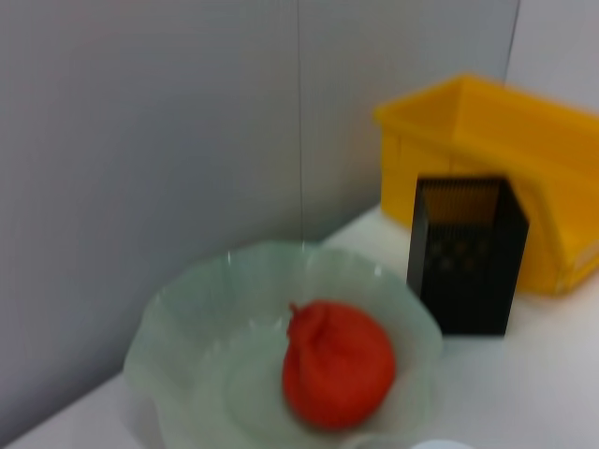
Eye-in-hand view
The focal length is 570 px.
* **the spot at pixel (577, 44) distance to camera:** 74.8 cm
* **the spot at pixel (496, 401) distance from the spot at pixel (304, 78):** 31.2 cm
* **the spot at pixel (496, 401) or the spot at pixel (341, 184) farther away:** the spot at pixel (341, 184)
* **3D dist the spot at pixel (280, 273) to the spot at pixel (364, 174):** 21.4 cm
* **closest to lens, the spot at pixel (364, 174) or the spot at pixel (212, 68):** the spot at pixel (212, 68)
* **3D distance between the spot at pixel (341, 184) and the spot at pixel (212, 68):** 22.7 cm
